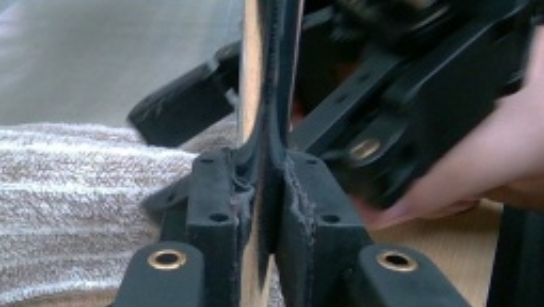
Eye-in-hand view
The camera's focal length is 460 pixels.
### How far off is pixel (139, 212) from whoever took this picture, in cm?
approximately 14.1 cm

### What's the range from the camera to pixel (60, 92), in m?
approximately 0.303 m

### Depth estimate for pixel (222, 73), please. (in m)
approximately 0.184 m

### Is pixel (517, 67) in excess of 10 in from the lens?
no

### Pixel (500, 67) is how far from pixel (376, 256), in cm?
approximately 9.4 cm

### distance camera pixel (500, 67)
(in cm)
approximately 14.3 cm

